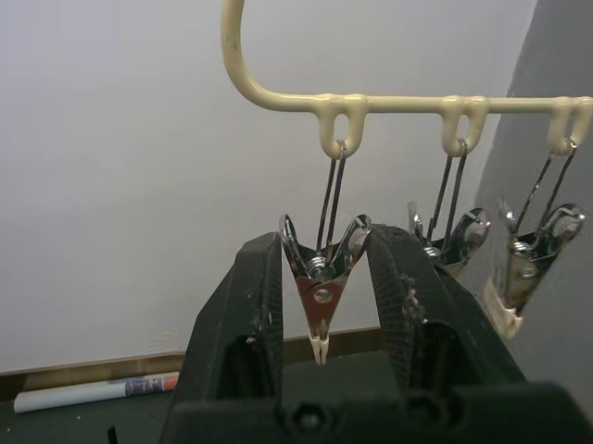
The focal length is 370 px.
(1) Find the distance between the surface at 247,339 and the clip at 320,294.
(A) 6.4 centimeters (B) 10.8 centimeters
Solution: A
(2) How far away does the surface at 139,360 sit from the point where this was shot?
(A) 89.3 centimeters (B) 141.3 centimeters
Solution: A
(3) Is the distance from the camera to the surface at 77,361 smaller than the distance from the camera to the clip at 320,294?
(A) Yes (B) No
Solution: B
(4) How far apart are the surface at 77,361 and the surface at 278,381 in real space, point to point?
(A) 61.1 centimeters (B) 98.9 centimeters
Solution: B
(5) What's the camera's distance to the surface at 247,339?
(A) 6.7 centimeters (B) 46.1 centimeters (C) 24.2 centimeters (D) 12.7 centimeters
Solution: A
